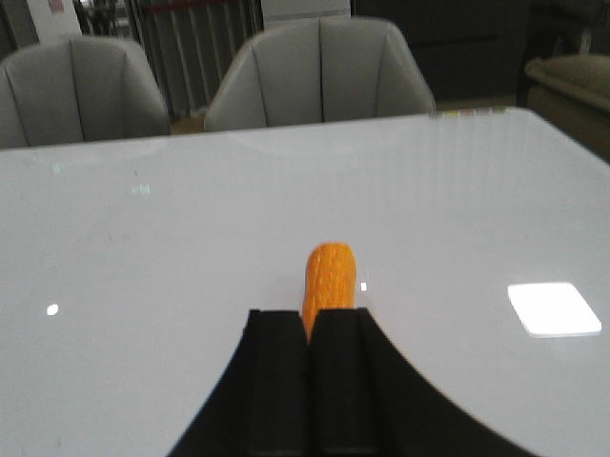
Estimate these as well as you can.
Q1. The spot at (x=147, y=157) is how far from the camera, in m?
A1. 0.819 m.

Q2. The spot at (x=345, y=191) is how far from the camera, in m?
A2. 0.618 m.

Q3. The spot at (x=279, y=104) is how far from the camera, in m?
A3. 1.011 m.

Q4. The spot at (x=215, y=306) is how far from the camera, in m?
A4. 0.426 m.

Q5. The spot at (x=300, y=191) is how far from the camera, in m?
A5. 0.632 m.

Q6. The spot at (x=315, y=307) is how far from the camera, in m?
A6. 0.350 m.

